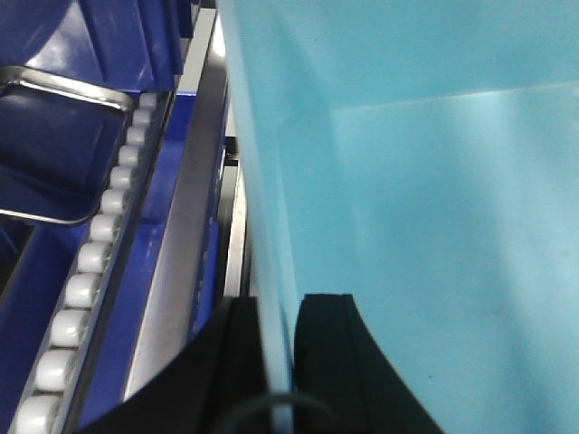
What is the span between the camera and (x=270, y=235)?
209mm

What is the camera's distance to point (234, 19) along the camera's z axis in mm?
152

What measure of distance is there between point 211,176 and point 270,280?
36.9 cm

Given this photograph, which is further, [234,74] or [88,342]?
[88,342]

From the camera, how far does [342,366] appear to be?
0.271 feet

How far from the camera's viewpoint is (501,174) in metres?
0.207

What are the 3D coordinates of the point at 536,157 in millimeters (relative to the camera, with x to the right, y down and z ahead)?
(121, -19, 210)

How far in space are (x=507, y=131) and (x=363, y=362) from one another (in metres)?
0.175

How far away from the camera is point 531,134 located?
21.6cm

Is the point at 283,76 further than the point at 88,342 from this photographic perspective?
No

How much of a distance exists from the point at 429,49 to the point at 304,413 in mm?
202

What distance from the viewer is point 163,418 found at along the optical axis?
0.222 ft

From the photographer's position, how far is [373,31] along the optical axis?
0.222m

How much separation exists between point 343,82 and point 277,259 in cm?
9.9

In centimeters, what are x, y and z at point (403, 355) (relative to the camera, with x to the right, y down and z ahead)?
(5.6, 7.1, 20.2)

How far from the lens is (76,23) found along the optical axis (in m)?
0.529

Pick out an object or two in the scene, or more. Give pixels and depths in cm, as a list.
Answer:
- pale blue bin (434,226): 20.2 cm

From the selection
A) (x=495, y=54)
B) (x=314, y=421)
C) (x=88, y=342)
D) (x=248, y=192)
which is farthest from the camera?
(x=88, y=342)
